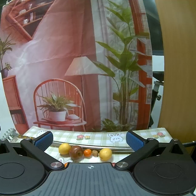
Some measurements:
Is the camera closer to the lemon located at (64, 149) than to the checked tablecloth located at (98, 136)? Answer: yes
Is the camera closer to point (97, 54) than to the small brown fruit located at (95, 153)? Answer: no
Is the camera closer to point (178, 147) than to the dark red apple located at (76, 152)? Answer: yes
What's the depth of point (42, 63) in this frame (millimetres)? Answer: 713 millimetres
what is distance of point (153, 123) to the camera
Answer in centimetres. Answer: 112.3 centimetres
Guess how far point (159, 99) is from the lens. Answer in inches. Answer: 37.2 inches
